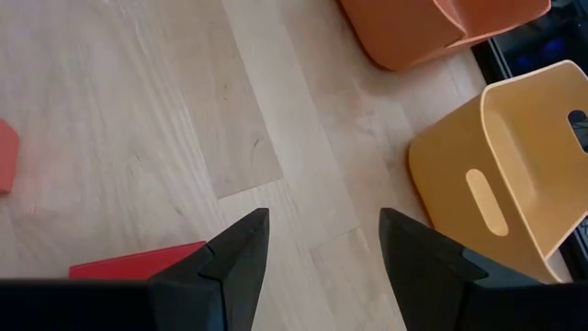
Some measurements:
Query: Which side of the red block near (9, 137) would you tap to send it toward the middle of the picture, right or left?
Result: Left.
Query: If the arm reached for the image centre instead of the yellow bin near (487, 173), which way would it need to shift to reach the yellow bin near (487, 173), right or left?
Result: Right.
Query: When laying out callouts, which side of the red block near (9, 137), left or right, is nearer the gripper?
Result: Right.
